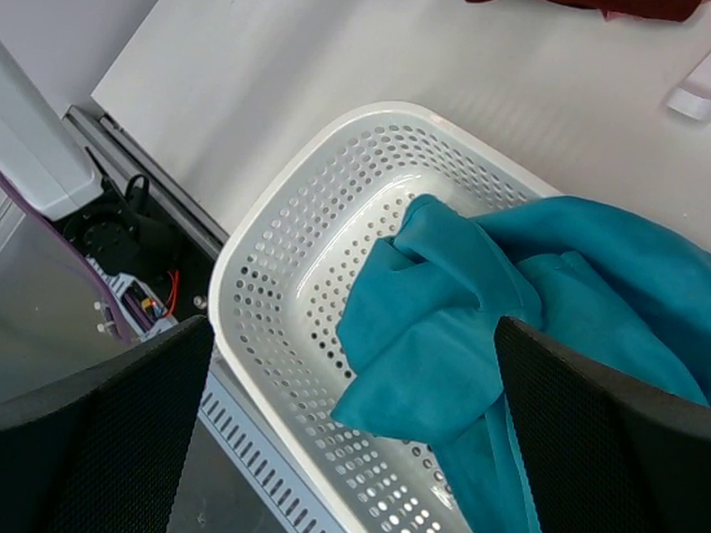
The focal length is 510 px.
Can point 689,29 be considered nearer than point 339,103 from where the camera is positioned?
Yes

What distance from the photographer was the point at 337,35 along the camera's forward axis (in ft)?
1.732

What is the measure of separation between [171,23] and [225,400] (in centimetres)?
48.6

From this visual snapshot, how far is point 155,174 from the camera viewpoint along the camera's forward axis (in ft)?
1.987

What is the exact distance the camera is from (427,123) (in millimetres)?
361

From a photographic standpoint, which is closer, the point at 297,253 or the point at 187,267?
the point at 297,253

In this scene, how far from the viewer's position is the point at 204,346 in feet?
0.468

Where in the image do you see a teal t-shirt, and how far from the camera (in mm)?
(483, 326), 309 mm

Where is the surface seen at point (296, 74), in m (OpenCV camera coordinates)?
(-0.063, -0.205, 0.541)

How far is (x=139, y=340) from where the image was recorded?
1.780ft

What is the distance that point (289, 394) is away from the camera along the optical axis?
15.11 inches

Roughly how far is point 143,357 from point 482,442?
311mm

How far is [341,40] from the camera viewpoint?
0.525m

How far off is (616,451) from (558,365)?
2.6 centimetres

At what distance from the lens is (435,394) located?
0.344 m

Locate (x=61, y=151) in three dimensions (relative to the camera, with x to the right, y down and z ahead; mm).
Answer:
(-220, -86, 378)

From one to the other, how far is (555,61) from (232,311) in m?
0.340

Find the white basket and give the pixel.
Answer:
[315, 197]

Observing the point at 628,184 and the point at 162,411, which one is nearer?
the point at 162,411
